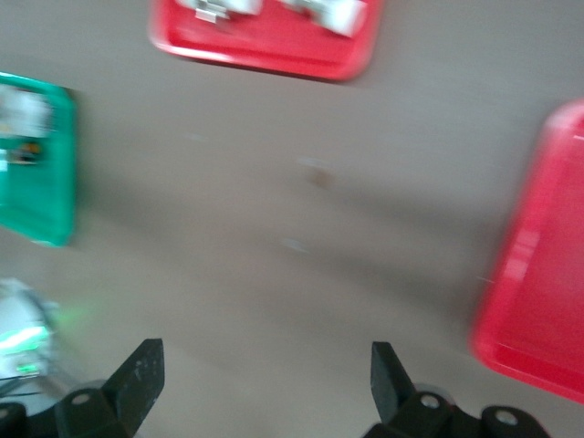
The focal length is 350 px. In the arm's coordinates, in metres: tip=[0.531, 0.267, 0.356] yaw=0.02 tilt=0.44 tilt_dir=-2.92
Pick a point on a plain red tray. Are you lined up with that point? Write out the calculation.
Plain red tray: at (527, 337)
Spot straight below the gripper: (393, 215)
Gap right in the picture: about 0.175 m
Gap up in the picture: about -0.145 m
Picture right, in the arm's axes = (cos(yaw), sin(yaw)) = (cos(0.02), sin(0.02)) = (1.000, 0.020)
Picture up, in the arm's axes = (-sin(yaw), cos(yaw)) = (-0.020, 1.000)
Move = gap right * picture right + gap up * picture up = 0.175 * (1.000, 0.020) + (-0.145) * (-0.020, 1.000) = (0.178, -0.141) m
Goal = tip + move = (0.531, 0.267) + (0.178, -0.141) = (0.709, 0.126) m
Distance to move = sqrt(0.178^2 + (-0.141)^2) = 0.227 m
Lined up (within 0.02 m)? 0.227 >= 0.02, so no
